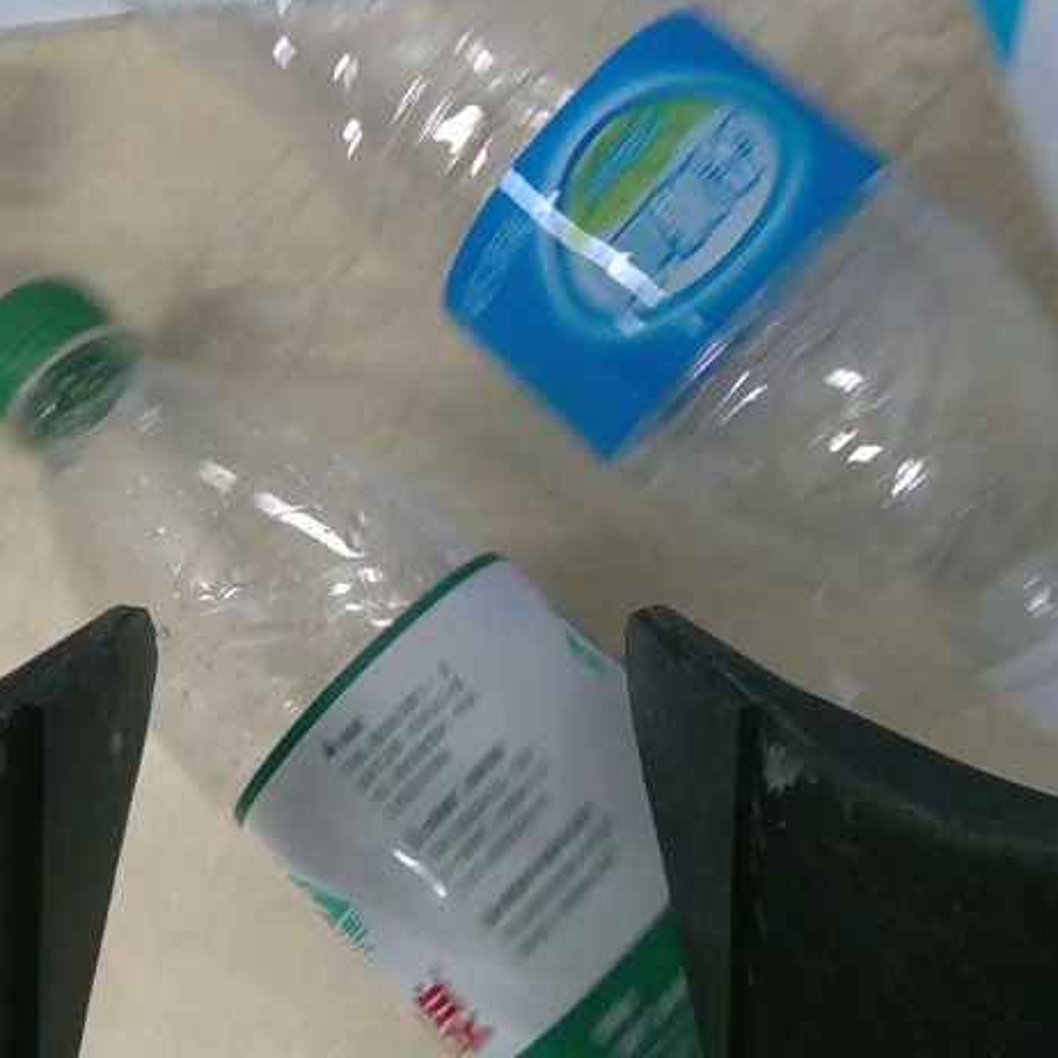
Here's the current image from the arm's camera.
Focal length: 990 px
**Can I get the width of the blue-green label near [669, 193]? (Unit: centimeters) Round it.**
4 cm

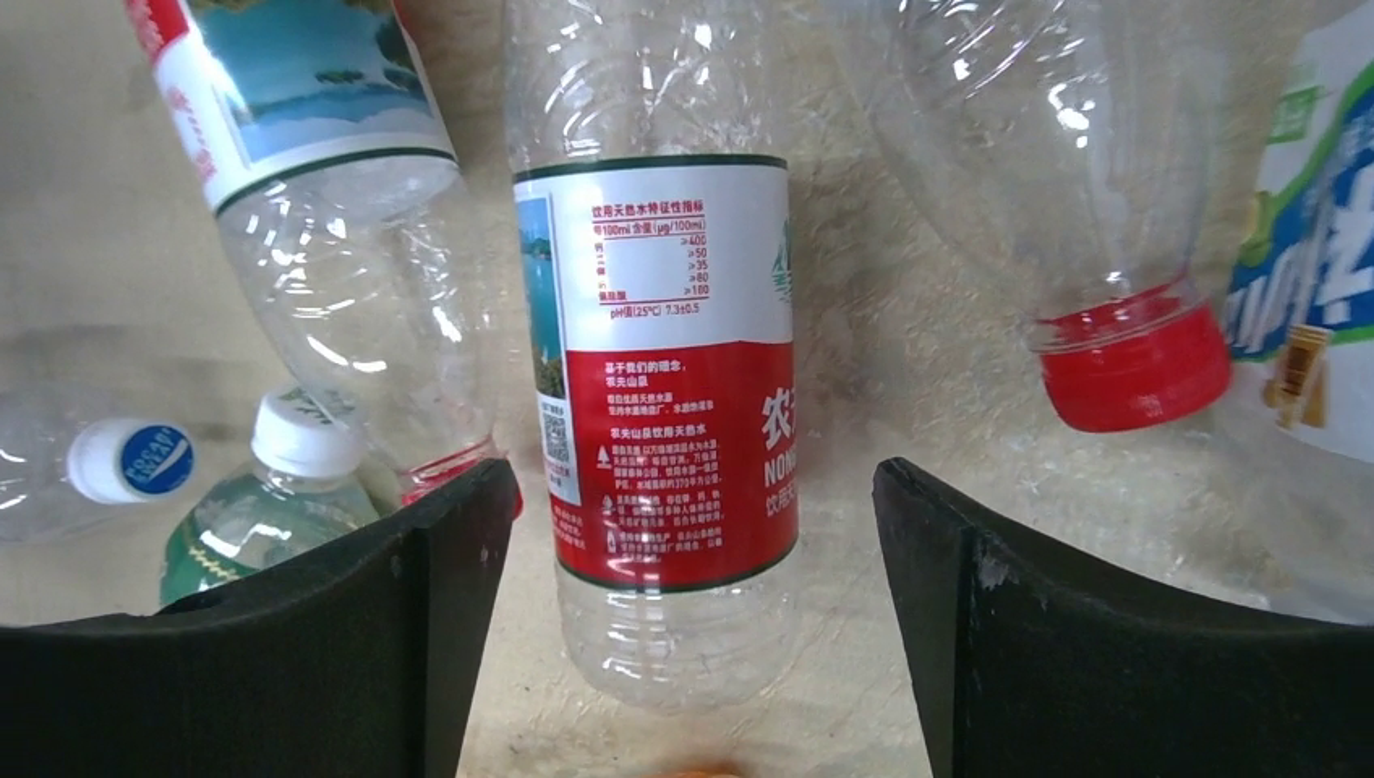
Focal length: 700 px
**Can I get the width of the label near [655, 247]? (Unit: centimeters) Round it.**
6 cm

